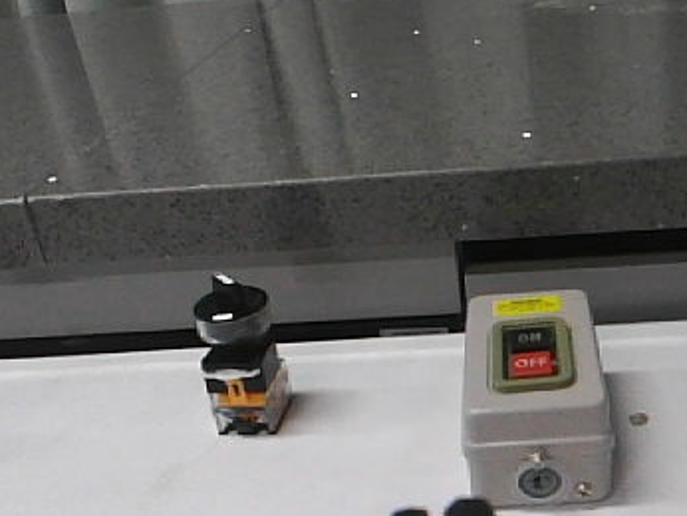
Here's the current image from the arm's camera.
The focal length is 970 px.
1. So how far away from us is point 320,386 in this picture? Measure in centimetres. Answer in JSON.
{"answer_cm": 50.1}
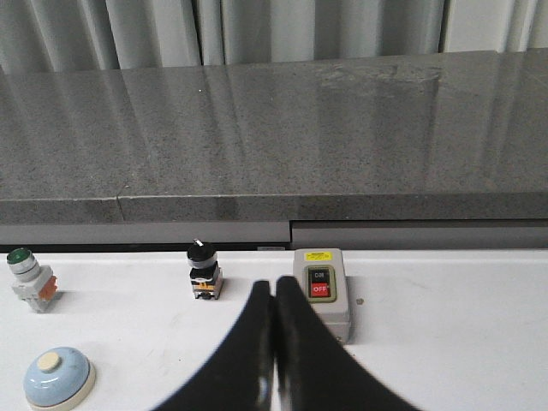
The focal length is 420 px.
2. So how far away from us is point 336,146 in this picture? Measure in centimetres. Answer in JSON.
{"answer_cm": 61.8}
